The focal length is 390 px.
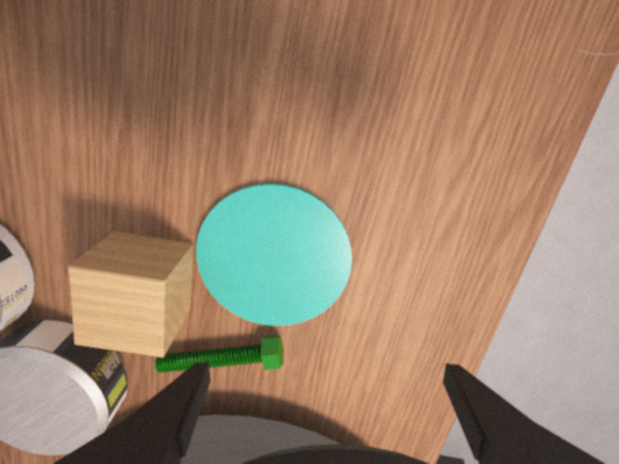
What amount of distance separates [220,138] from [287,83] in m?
0.04

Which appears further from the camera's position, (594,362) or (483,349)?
(594,362)

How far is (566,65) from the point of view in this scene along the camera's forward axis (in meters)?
0.19

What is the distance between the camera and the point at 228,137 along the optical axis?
8.06 inches

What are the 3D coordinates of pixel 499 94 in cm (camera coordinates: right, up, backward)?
(9.4, 6.8, -19.3)

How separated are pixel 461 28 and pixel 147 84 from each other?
0.15 m

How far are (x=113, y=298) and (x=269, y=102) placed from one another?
0.405ft

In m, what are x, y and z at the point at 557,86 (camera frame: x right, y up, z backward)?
(0.121, 0.071, -0.190)

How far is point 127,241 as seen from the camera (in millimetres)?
217

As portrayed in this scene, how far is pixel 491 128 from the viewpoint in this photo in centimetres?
19.9

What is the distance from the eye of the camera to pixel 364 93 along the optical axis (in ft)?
0.64

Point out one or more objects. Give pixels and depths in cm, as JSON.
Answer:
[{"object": "coaster", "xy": [274, 254], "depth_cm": 22.5}, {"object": "bolt", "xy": [226, 357], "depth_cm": 24.1}, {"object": "cube", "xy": [131, 293], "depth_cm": 18.8}, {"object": "can", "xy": [56, 389], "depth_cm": 22.7}]

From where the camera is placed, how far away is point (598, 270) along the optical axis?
1142 millimetres

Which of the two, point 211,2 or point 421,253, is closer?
point 211,2

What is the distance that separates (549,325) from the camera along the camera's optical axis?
3.993 feet

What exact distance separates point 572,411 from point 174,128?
64.68 inches

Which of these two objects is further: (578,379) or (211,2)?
(578,379)

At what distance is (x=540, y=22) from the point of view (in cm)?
18.1
